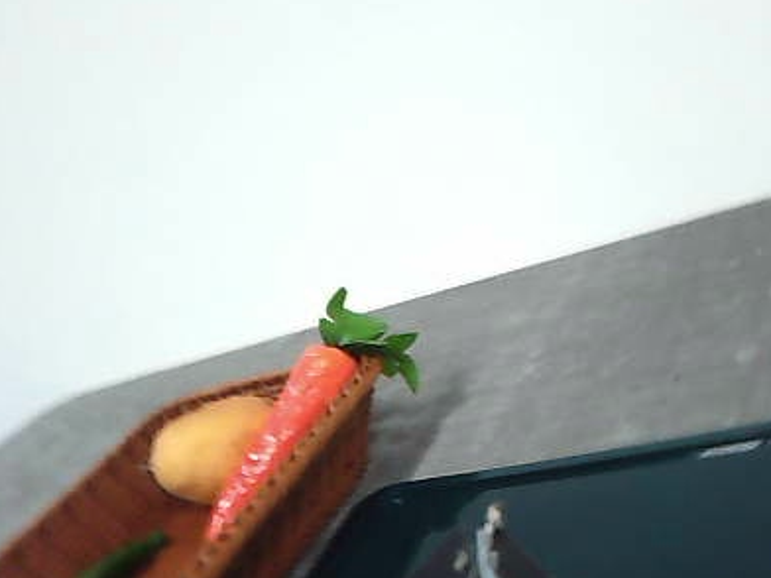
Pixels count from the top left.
Looking down the gripper's axis, the fingertips are behind the dark tray near [720, 539] by 0.197 m.
The left/right gap between the gripper fingers and the dark tray near [720, 539] measures 0.099 m right.
